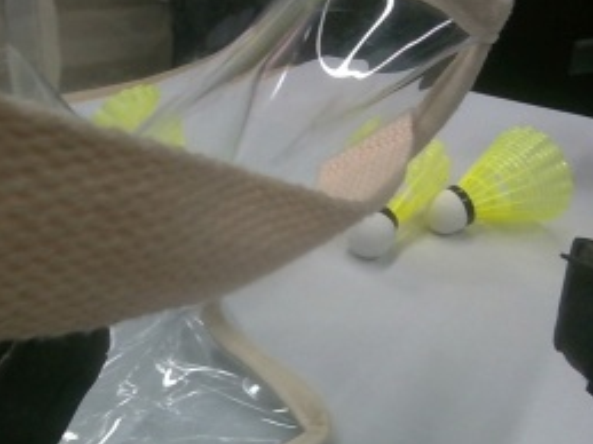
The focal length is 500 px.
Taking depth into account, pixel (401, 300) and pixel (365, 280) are 2.2 cm apart.
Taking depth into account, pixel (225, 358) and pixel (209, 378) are 1.2 cm apart.
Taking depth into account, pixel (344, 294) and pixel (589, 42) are 29.1 cm apart.
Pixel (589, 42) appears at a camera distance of 37.9 cm.
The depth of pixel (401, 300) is 24.8 cm.
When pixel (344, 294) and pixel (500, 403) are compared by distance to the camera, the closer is pixel (500, 403).
